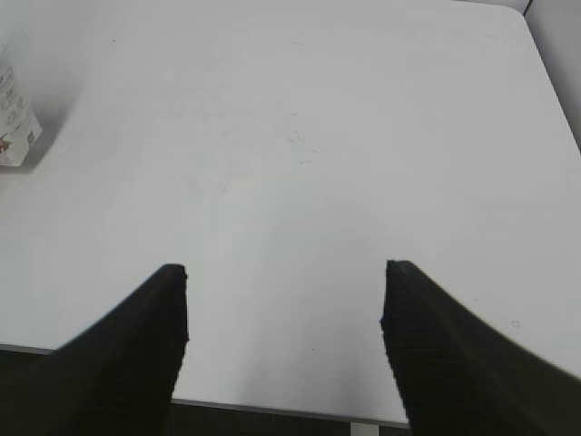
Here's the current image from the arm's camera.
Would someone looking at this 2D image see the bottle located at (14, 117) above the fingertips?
Yes.

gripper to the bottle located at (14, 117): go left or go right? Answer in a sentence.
With the gripper as reference, the bottle located at (14, 117) sits to the left.

